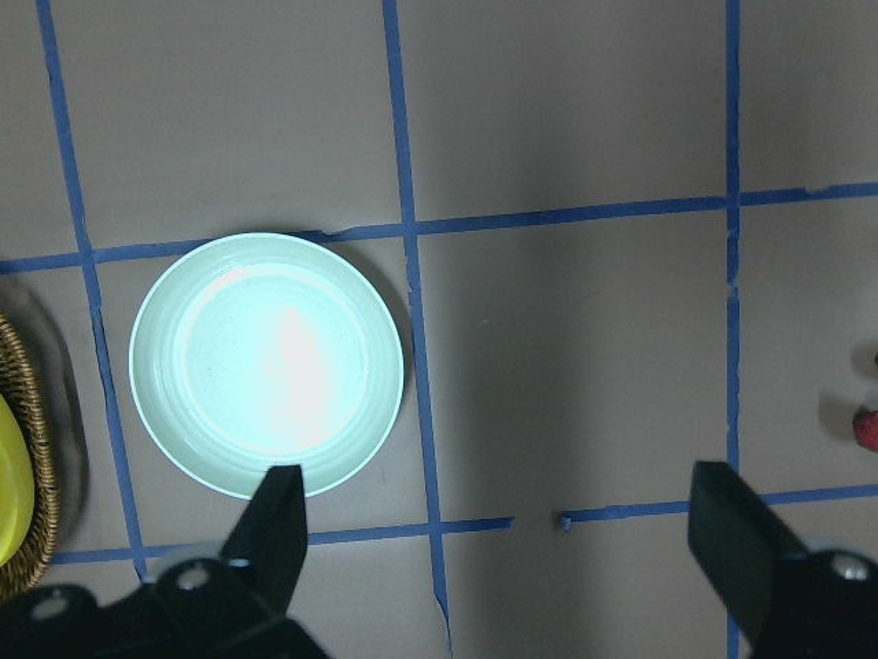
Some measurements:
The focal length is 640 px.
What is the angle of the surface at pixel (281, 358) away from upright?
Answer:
About 90 deg
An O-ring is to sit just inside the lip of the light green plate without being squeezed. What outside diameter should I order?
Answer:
About 18.6 centimeters
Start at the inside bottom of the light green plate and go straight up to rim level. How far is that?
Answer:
About 1.7 centimeters
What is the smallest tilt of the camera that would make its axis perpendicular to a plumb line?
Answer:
About 80 deg
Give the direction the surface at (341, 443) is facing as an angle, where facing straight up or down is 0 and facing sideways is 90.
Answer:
About 25 deg
